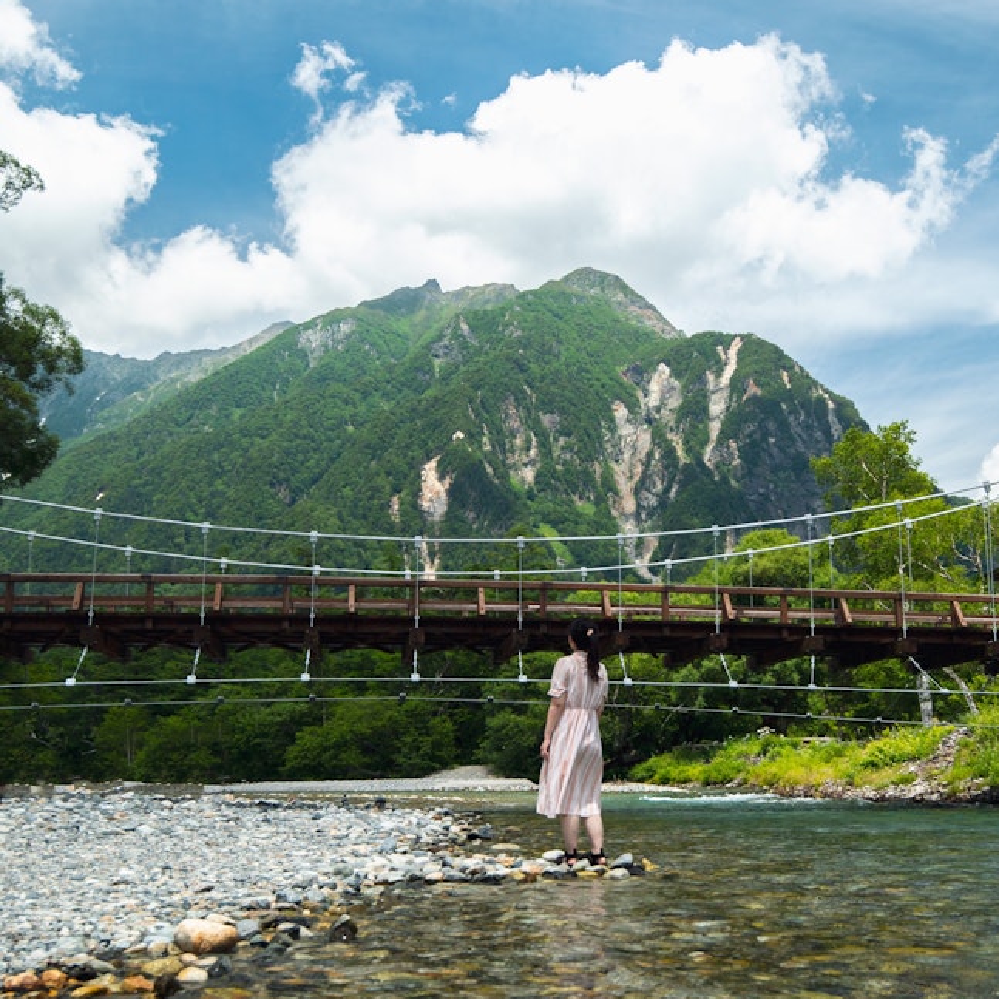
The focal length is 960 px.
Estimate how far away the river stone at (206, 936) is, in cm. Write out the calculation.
Edges: (173, 938), (238, 935)
True size ~ 33.2 cm
Size in the image = sqrt((238 - 173)**2 + (938 - 935)**2) = 65 px
Distance = focal length * true size / size in the image = 960 * 33.2 / 65 = 490.3 cm
